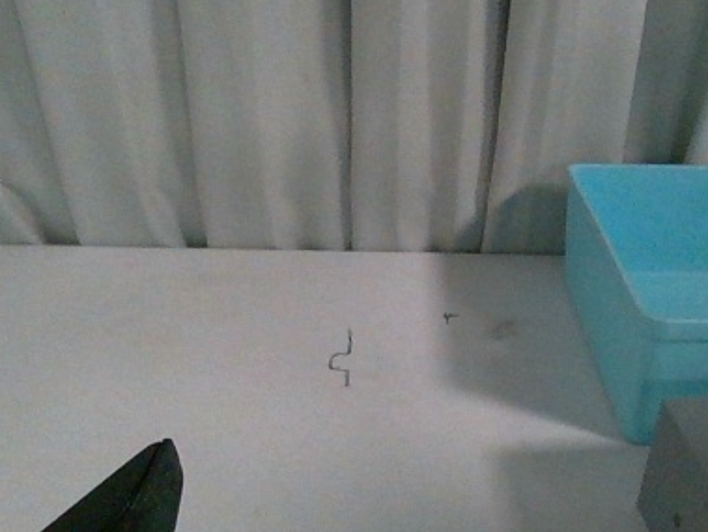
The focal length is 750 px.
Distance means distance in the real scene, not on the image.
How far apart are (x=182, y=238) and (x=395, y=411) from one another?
0.31m

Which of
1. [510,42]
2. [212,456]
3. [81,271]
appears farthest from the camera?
[81,271]

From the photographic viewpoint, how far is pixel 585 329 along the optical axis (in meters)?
0.56

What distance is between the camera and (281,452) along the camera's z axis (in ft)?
1.55

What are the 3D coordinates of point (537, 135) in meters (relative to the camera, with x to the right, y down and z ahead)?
(0.150, -0.107, 0.605)

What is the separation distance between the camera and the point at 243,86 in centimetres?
60.3

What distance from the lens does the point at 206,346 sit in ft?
1.88

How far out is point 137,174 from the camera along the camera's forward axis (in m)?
0.66

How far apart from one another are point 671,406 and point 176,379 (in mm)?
335

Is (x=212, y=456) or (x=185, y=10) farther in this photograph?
(x=185, y=10)

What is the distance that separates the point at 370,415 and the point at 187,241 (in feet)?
0.98

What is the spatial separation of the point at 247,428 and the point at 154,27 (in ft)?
1.05

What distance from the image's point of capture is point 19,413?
514mm

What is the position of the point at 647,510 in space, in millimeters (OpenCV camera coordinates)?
(165, 137, 404)

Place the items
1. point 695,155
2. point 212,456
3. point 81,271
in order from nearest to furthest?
point 212,456
point 695,155
point 81,271

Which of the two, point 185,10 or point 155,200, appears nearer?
point 185,10

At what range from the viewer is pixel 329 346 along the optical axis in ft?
1.87

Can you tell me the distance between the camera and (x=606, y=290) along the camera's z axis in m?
0.50

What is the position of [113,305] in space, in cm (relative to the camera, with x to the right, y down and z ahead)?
(-19.7, 3.3, 62.5)

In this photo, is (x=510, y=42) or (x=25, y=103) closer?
(x=510, y=42)

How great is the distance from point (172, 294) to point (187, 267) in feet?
0.14

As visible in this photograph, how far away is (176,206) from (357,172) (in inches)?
6.85

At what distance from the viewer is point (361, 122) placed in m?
0.61
